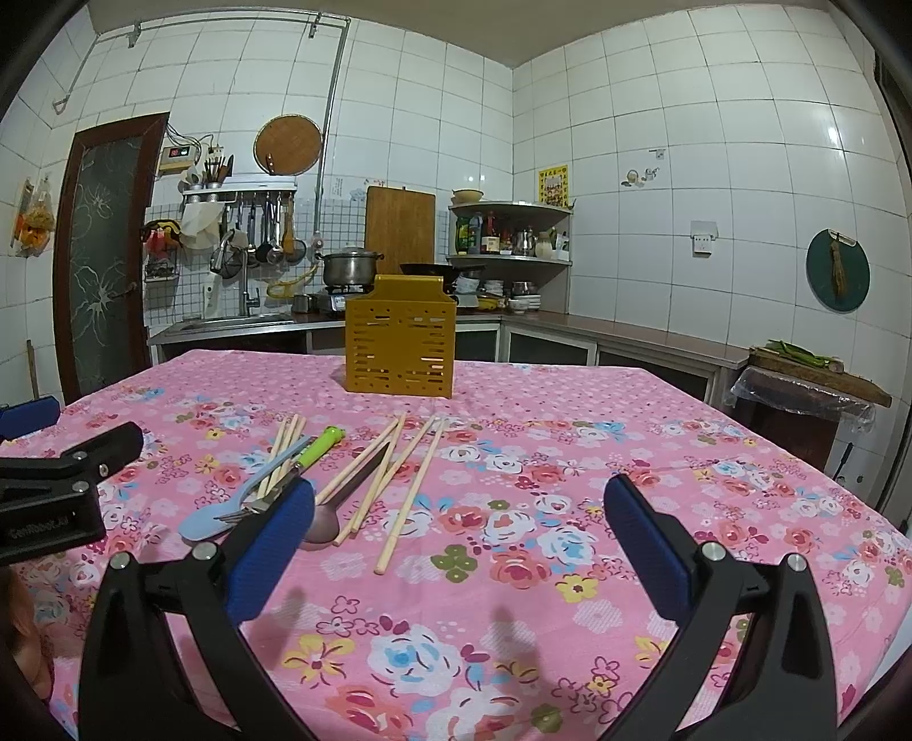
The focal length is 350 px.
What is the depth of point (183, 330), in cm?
96.8
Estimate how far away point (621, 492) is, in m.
0.093
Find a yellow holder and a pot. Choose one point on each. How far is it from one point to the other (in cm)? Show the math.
Yellow holder: pixel (400, 330), depth ≈ 46.1 cm
Pot: pixel (349, 266), depth ≈ 138.1 cm
Offset across the image ≈ 54.7 cm
Depth offset = 138.1 − 46.1 = 92.0 cm
Total distance = √(offset across the image² + depth offset²) = √(54.7² + 92.0²) = 107.0 cm
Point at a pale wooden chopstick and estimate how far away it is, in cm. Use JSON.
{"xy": [426, 464], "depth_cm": 29.5}
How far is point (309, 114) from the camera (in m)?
1.369
